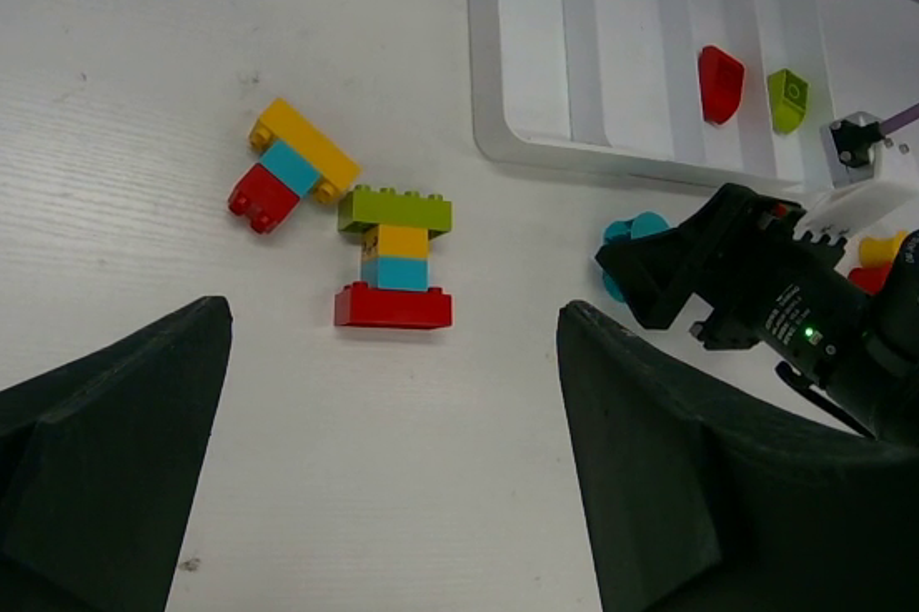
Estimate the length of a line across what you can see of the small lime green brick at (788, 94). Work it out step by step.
Actual size ≈ 5.6 cm
Endpoints: (786, 68), (793, 131)
Apparent size = √((793 - 786)² + (131 - 68)²) = 63 px
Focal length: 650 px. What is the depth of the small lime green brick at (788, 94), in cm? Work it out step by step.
Depth = focal length × actual size / apparent size = 650 × 5.6 / 63 = 57.8 cm
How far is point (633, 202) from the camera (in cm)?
49.6
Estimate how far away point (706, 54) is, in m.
0.54
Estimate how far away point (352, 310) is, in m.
0.36
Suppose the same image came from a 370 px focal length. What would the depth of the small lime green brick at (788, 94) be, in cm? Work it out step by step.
Depth = focal length × actual size / apparent size = 370 × 5.6 / 63 = 32.9 cm
